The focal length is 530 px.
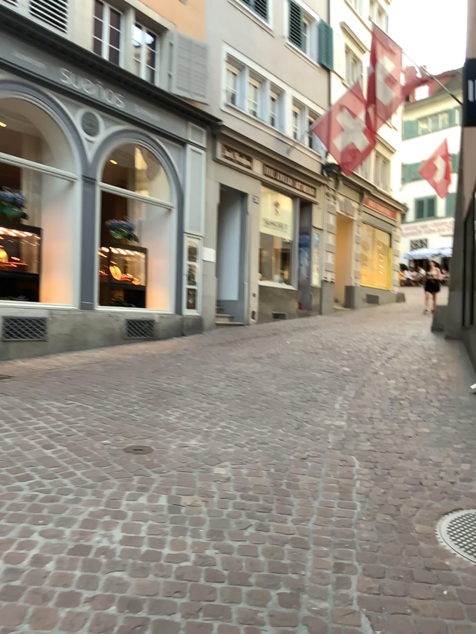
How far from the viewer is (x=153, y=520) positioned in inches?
98.4

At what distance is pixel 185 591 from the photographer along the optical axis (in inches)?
78.5

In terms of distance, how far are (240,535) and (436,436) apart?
2109mm

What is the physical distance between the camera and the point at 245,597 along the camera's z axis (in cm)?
200

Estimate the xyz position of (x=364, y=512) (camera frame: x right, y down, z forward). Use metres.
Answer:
(0.66, 1.05, 2.74)

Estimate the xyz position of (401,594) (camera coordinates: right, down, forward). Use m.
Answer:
(0.64, 1.11, 2.06)

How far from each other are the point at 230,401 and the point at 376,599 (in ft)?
9.45

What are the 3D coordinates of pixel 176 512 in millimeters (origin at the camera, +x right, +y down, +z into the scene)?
(-300, 998, 2594)

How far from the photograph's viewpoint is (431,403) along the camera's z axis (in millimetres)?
4828

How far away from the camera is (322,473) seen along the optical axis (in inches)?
128

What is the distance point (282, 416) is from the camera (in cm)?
445

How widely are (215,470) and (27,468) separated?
1073 millimetres

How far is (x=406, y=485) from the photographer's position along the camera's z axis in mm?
3076

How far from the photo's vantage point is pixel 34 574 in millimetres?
2016

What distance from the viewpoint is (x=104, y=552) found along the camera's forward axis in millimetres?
2201

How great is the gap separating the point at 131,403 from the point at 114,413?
0.33 m
